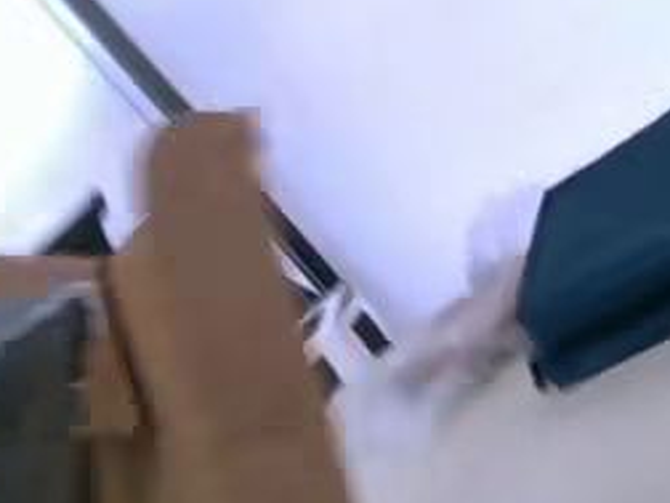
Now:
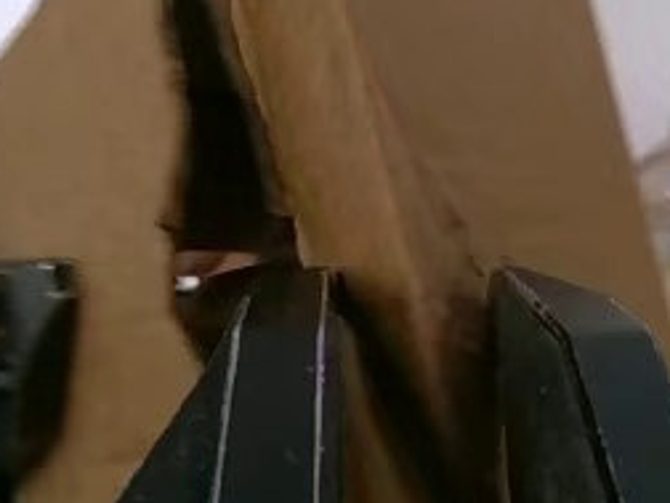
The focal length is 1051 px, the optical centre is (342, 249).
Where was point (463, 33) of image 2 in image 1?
out of view
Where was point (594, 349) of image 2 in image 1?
on the gripper
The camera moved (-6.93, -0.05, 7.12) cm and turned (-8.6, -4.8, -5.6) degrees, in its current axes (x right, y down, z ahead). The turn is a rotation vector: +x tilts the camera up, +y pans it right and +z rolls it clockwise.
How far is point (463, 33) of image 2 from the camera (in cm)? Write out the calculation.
Same point in image 1: out of view, so can't triangulate
Depth by eye ≈ 11.3 cm
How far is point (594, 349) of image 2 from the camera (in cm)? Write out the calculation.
Same point in image 1: it moves with the camera, so can't triangulate
Depth by eye ≈ 7.4 cm
